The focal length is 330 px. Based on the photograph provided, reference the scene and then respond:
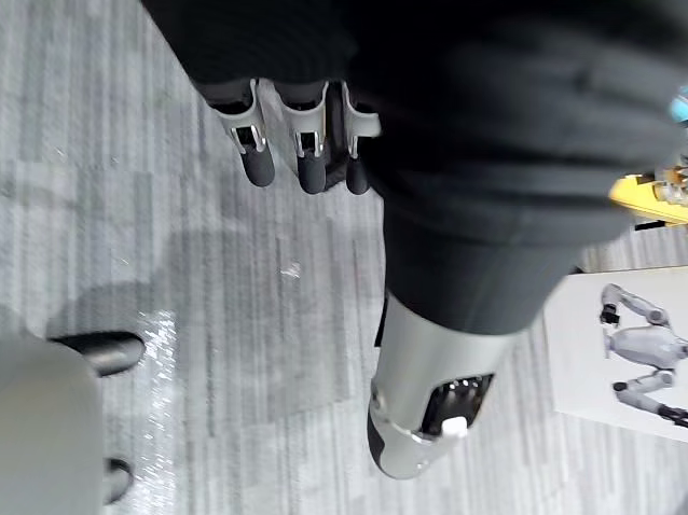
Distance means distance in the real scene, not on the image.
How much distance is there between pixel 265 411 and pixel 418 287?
24.59 inches

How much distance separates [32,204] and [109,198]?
0.098 meters

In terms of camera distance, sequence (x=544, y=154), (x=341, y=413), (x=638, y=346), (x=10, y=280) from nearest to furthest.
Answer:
(x=544, y=154)
(x=10, y=280)
(x=341, y=413)
(x=638, y=346)

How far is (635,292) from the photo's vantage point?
2.988ft

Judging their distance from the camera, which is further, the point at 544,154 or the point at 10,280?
the point at 10,280

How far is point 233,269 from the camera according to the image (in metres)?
0.606

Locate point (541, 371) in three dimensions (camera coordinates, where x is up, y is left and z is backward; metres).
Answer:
(-0.389, -0.682, -1.078)

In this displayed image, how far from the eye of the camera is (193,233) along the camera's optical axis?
594mm

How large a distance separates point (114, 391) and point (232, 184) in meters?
0.404

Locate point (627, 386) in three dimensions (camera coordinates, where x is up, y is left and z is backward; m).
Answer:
(-0.380, -0.836, -0.912)

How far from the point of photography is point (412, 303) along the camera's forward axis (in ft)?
0.238

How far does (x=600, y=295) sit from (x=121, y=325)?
126.6 cm

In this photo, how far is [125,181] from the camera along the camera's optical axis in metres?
0.563

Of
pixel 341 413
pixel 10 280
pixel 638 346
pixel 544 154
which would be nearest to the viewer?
pixel 544 154

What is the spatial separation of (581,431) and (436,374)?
1.520 meters

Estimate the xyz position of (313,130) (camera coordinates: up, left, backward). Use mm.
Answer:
(56, 13, -146)

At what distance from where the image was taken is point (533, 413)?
3.283 feet

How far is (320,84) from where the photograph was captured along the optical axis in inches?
4.77

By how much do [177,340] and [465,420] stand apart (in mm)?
568

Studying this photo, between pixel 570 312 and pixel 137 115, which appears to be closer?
pixel 137 115

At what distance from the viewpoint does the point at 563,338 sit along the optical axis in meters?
1.084

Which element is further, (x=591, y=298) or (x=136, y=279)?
(x=591, y=298)

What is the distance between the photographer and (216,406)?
567 millimetres
